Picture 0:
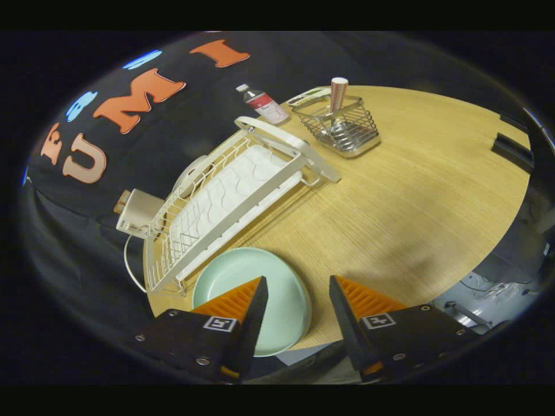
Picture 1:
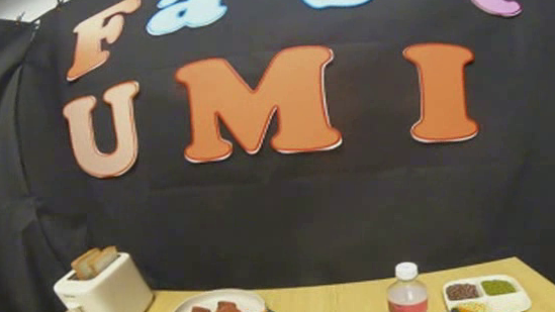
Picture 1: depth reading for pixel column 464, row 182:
67.7 centimetres
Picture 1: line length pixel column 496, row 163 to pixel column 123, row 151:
92.4 centimetres
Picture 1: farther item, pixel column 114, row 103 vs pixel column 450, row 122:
Pixel column 114, row 103
